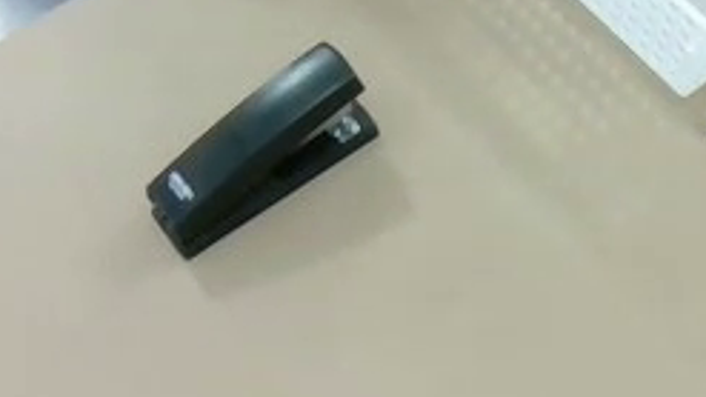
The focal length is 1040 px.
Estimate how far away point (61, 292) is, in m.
0.482
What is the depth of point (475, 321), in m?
0.485
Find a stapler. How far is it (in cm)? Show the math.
Location: (261, 152)
Edge pixels: (155, 216), (360, 81)
Size in pixels = √((360 − 155)² + (216 − 81)²) = 245 px
Actual size ≈ 11.5 cm
Distance from the camera = focal length × actual size ÷ size in pixels = 1040 × 11.5 ÷ 245 = 48.8 cm
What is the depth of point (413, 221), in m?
0.511
